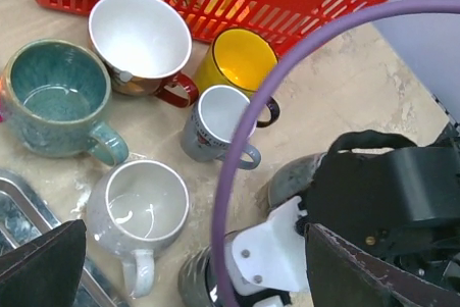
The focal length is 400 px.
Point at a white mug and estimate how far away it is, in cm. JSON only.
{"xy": [138, 206], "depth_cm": 43.2}
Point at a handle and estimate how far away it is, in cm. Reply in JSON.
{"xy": [110, 150], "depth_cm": 38.2}
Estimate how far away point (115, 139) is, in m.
0.38
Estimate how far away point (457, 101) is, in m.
0.76
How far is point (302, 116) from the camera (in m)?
0.59
